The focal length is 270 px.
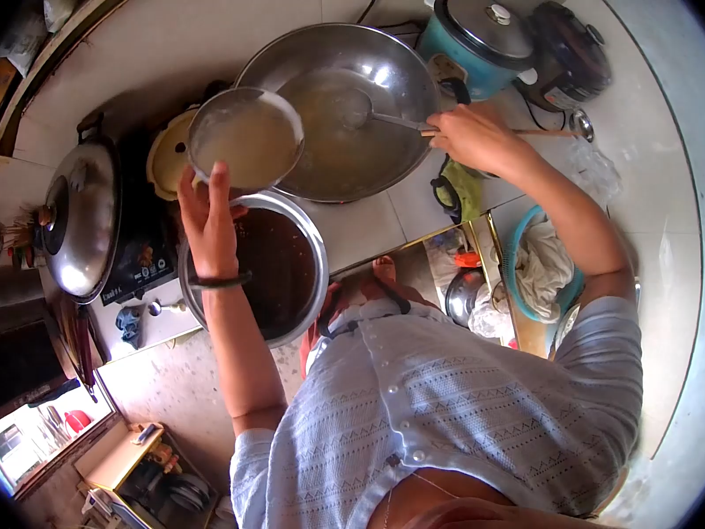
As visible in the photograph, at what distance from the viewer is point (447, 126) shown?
275 mm

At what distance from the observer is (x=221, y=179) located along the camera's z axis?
22.0cm

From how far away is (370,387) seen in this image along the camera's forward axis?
0.795ft

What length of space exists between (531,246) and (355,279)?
0.96m

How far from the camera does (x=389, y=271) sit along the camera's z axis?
4.653 feet

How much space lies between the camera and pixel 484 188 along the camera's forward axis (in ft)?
1.87

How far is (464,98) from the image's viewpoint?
1.135 feet

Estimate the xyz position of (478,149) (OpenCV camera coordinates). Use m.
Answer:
(0.137, -0.124, 0.253)

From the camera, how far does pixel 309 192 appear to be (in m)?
0.46

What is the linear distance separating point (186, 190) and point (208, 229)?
6.7 centimetres

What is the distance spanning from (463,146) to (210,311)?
329 mm

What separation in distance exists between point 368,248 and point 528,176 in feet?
1.29

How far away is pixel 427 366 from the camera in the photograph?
0.24 meters

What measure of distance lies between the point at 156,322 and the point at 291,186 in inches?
20.28

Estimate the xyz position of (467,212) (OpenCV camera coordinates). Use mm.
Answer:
(256, -114, 560)

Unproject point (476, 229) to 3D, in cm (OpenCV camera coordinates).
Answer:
(51.1, -14.4, 102.9)

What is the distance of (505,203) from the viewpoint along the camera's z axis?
595mm

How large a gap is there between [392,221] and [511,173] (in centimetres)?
36.1
